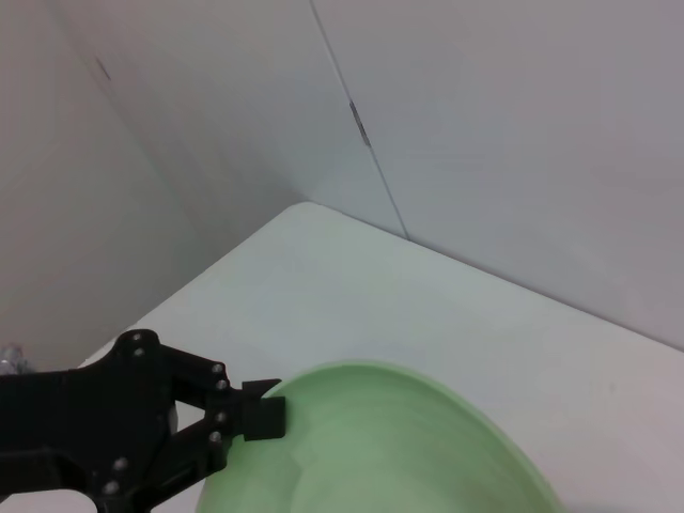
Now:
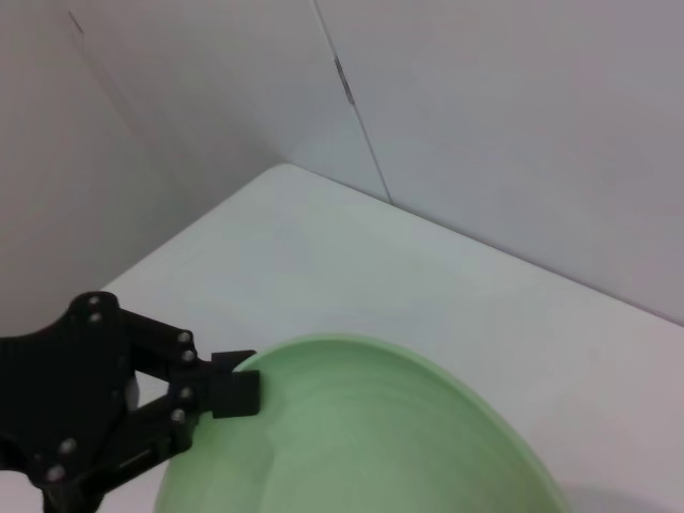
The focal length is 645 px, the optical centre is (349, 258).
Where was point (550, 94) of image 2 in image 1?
[555, 136]
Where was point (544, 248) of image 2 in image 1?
[556, 281]
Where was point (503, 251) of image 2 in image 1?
[517, 284]
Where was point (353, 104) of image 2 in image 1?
[368, 145]
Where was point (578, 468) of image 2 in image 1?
[593, 496]
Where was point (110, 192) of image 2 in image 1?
[136, 230]
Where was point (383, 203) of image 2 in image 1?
[399, 238]
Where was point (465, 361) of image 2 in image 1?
[482, 392]
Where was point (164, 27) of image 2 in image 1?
[188, 74]
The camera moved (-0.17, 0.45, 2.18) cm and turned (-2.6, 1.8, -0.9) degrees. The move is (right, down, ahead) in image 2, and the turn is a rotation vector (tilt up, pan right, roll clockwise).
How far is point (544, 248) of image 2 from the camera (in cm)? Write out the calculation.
In image 1: (556, 281)
Lens distortion: small
Corrected for the turn = (556, 281) rotated by (2.6, -1.8, 0.9) degrees = (534, 255)
Parallax in x = 534 - 544 = -10 px
Pixels from centre = 534 - 349 = 185 px
Depth = (focal length * move right - pixels from centre * move ahead) / parallax = (645 * (-0.17) - 185 * 2.18) / (-10) = (-109.65 - 403.3) / (-10) = -512.95 / (-10) = 51.3 cm
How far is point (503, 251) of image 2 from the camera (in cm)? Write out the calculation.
In image 1: (517, 284)
Lens distortion: small
Corrected for the turn = (517, 284) rotated by (2.6, -1.8, 0.9) degrees = (495, 257)
Parallax in x = 495 - 503 = -8 px, too small to triangulate
Depth by eye ~ 55.4 cm
